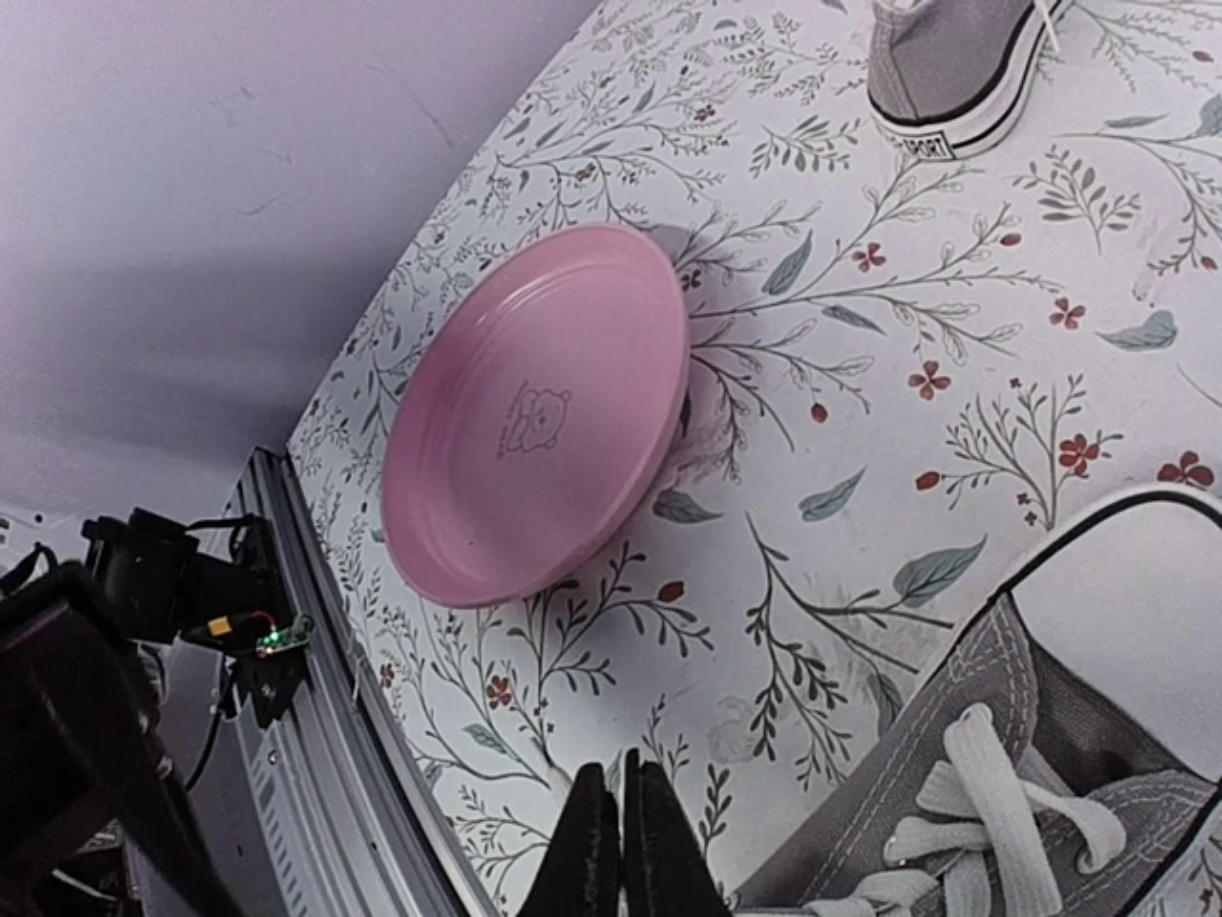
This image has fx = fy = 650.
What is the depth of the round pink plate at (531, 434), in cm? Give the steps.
Real span ≈ 18.9 cm
Opposite edges: (423, 595), (652, 243)
Apparent span = √((652 - 423)² + (595 - 243)²) = 420 px
Distance from the camera = focal length × real span / apparent span = 650 × 18.9 / 420 = 29.2 cm
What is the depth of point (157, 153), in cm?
43.5
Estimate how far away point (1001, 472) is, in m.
0.18
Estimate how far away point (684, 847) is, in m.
0.07
